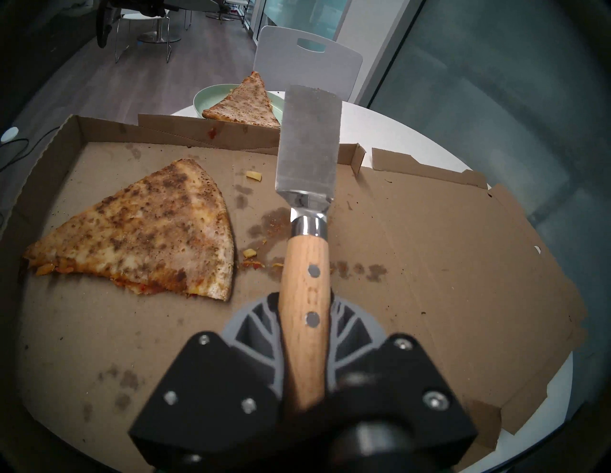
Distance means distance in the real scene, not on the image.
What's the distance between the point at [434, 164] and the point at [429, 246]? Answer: 30.1 centimetres
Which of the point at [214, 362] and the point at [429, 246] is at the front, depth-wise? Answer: the point at [214, 362]
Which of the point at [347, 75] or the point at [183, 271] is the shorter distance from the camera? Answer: the point at [183, 271]
